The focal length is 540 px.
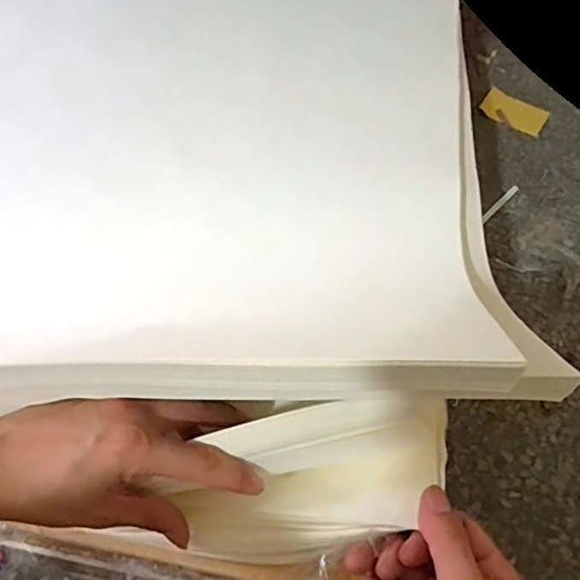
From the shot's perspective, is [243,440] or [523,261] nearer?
[243,440]

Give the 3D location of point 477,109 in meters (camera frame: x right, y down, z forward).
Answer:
(0.285, -0.275, 0.827)

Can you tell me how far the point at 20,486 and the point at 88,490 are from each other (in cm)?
3.5

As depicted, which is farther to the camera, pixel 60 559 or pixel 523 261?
pixel 523 261

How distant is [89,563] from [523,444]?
42.7 centimetres

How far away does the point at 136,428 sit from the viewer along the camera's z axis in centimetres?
32.0

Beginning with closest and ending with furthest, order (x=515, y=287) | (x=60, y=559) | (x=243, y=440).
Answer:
(x=243, y=440) < (x=60, y=559) < (x=515, y=287)

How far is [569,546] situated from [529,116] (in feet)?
1.98

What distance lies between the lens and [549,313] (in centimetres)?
63.6

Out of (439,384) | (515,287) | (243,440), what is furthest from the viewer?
(515,287)

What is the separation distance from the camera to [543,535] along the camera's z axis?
19.81 inches

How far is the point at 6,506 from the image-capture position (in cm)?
29.5

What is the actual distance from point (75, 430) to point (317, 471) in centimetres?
16.4

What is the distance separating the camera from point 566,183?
0.75 metres

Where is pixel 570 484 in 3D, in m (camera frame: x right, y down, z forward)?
(0.273, 0.190, 0.531)

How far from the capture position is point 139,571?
18.72 inches

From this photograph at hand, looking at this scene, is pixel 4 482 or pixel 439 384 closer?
pixel 439 384

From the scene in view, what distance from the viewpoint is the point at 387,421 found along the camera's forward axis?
1.062ft

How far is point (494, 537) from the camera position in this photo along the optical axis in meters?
0.50

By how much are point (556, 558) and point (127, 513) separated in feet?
1.28

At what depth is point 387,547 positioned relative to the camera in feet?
1.05

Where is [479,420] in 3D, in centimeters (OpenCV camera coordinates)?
(19.5, 13.5, 56.2)
